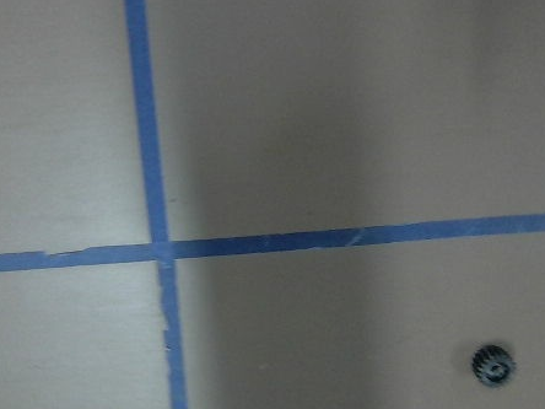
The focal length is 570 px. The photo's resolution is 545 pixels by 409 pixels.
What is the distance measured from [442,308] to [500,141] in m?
0.095

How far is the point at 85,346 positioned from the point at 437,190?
213 mm

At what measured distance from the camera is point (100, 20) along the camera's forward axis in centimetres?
27.7

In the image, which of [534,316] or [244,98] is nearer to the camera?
[244,98]

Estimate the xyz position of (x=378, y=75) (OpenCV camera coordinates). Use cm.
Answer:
(5.3, -6.4, 28.8)

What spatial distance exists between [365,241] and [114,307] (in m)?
0.143

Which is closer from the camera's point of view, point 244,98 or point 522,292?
point 244,98

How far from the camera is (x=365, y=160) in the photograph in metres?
0.298

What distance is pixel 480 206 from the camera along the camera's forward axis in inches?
12.05

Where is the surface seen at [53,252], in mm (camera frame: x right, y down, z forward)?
(-119, 26, 304)

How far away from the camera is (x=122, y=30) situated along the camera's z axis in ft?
0.912

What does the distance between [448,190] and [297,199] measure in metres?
0.079

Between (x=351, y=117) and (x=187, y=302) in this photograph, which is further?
(x=187, y=302)

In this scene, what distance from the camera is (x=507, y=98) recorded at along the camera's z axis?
0.961 ft

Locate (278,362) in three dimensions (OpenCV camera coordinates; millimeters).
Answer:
(3, 91, 324)

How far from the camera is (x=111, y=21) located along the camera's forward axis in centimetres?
27.7

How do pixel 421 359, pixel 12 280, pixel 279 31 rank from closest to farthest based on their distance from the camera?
pixel 279 31 < pixel 12 280 < pixel 421 359

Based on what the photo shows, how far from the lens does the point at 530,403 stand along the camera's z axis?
336 mm

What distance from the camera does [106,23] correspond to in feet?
0.909

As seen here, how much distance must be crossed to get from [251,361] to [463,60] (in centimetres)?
19.6

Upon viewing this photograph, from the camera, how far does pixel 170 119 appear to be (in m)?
0.289

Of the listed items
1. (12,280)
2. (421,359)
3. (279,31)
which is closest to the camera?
(279,31)

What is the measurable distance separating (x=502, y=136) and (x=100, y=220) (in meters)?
0.214
